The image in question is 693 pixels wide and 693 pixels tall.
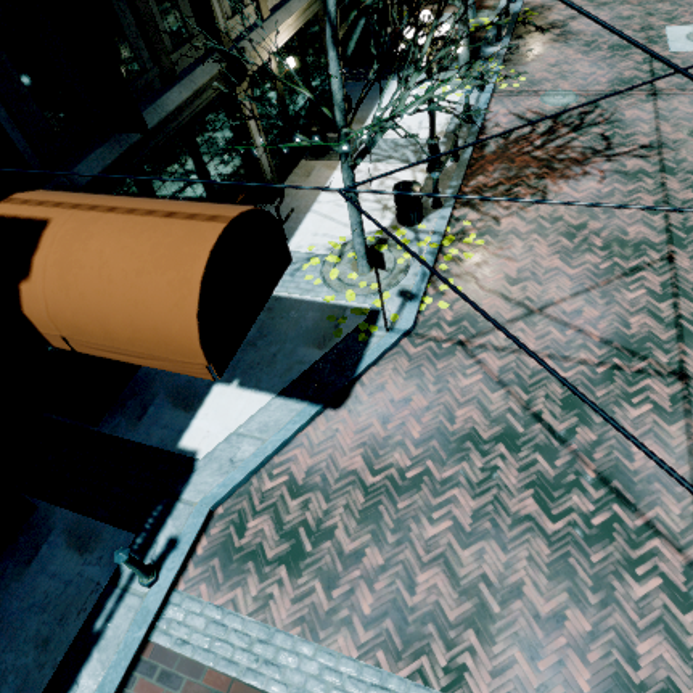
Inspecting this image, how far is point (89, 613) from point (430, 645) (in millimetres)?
4435

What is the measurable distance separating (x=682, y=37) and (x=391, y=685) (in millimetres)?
19080

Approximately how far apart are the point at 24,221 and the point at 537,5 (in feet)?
69.0

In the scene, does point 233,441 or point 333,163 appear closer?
point 233,441

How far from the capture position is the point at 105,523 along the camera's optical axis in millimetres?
8006

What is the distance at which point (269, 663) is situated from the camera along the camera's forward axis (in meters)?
6.63

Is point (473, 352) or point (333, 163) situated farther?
point (333, 163)

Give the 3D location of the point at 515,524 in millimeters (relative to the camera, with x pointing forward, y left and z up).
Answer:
(7096, -2248, -2323)

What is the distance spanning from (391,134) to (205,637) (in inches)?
486

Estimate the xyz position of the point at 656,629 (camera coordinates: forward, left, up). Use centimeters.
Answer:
(613, -351, -315)

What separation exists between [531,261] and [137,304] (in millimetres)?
7741

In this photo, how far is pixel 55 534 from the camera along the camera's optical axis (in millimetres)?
8035

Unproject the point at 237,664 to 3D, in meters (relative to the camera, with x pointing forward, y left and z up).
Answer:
(6.68, 1.31, -3.78)

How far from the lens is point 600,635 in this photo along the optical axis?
20.3ft

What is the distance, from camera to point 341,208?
12.1 meters

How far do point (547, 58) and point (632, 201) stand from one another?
8.05m

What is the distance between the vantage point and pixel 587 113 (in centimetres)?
1325

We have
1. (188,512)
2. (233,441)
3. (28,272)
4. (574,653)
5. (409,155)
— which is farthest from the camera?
(409,155)

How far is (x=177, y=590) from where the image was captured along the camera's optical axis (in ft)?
24.1

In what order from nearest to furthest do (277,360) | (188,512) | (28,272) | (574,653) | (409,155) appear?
1. (28,272)
2. (574,653)
3. (188,512)
4. (277,360)
5. (409,155)

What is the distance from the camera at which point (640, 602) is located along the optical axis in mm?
6321

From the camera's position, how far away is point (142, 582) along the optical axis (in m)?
7.26

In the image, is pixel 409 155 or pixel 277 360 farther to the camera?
pixel 409 155
